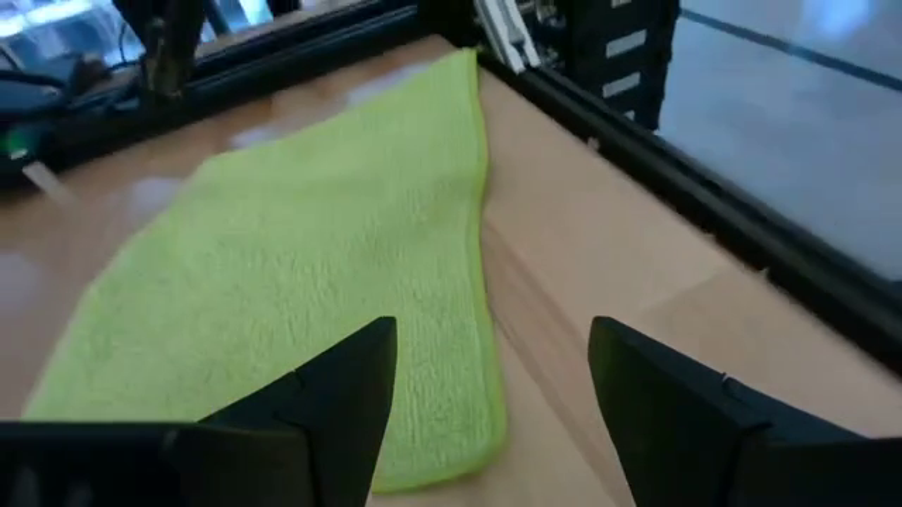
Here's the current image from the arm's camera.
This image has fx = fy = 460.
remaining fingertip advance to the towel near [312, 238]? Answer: Around 11.0 cm to go.
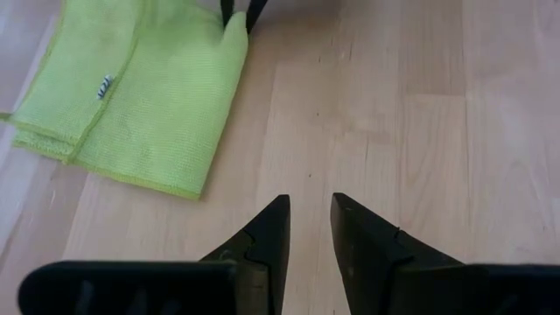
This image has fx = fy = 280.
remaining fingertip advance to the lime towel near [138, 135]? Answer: Around 12.6 cm to go.
